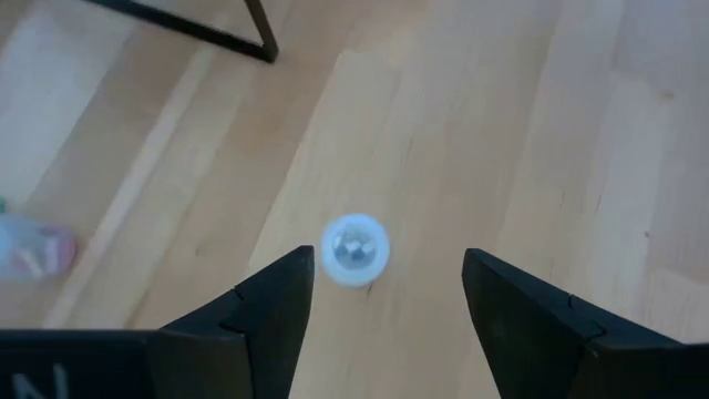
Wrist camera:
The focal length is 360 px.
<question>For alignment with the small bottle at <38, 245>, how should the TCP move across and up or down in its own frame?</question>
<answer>left 18.4 cm, down 3.2 cm</answer>
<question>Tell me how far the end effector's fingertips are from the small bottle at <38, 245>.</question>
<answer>20.1 cm</answer>
